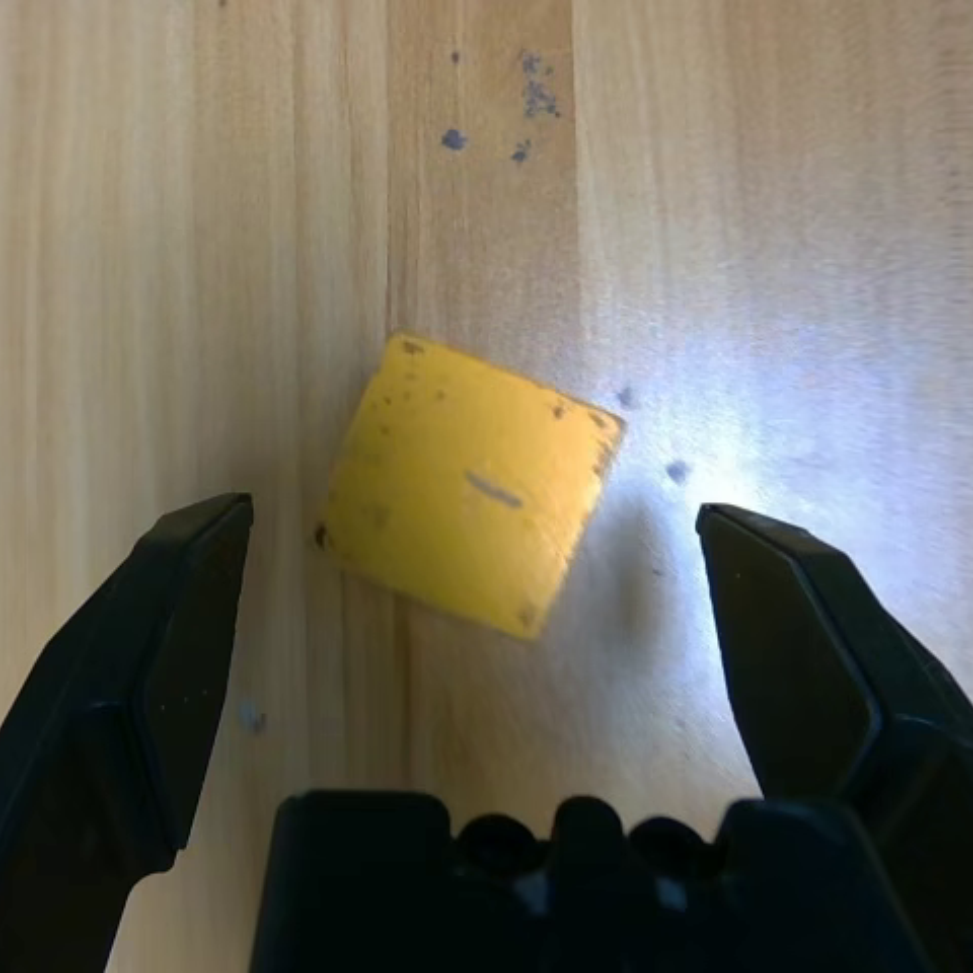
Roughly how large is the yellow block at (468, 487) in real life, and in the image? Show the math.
Real span ≈ 4.0 cm
Edges: (347, 439), (581, 533)
Apparent span = sqrt((581 - 347)^2 + (533 - 439)^2) = 252 px
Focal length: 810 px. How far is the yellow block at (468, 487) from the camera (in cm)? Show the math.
Distance from the camera = focal length * real span / apparent span = 810 * 4.0 / 252 = 12.9 cm
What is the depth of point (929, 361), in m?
0.15
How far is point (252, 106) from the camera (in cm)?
17.1
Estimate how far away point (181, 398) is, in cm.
17.1
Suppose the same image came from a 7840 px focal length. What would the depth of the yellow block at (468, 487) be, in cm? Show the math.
Distance from the camera = focal length * real span / apparent span = 7840 * 4.0 / 252 = 124.4 cm
